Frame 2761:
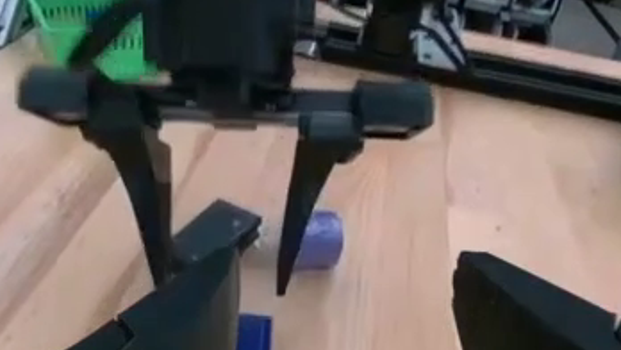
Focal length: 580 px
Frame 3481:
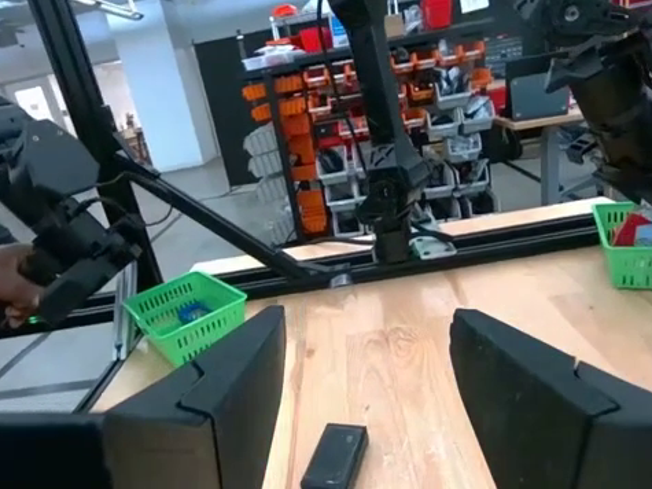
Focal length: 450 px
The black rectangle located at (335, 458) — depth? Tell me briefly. Around 0.330 metres.
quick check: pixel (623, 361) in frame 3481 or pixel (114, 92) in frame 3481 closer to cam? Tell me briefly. That's pixel (623, 361) in frame 3481.
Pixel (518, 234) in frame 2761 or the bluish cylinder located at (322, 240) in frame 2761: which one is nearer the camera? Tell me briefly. Going with the bluish cylinder located at (322, 240) in frame 2761.
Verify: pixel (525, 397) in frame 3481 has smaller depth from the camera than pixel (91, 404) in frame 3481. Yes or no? Yes.
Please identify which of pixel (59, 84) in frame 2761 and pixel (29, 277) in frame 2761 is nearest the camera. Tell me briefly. Going with pixel (59, 84) in frame 2761.
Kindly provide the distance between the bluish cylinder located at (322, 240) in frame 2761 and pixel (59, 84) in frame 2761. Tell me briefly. Around 0.173 metres, point to point.
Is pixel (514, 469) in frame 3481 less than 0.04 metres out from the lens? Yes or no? No.
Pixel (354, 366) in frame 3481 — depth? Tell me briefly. 0.456 metres, roughly.
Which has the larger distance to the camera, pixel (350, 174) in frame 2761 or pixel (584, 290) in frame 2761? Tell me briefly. The more distant is pixel (350, 174) in frame 2761.
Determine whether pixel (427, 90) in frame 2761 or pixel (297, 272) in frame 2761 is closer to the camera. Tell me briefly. Pixel (427, 90) in frame 2761 is nearer.
